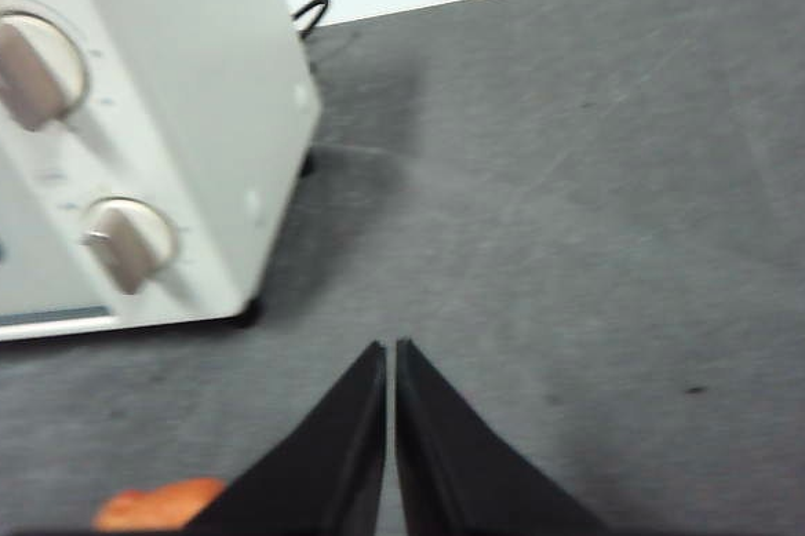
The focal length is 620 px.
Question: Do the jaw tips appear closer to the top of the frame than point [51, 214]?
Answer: No.

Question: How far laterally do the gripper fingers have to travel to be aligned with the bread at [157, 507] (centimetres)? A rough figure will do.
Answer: Roughly 8 cm to the left for the bread at [157, 507].

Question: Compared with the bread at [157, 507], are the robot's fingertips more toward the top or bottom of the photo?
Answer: The robot's fingertips are closer to the top edge than the bread at [157, 507].

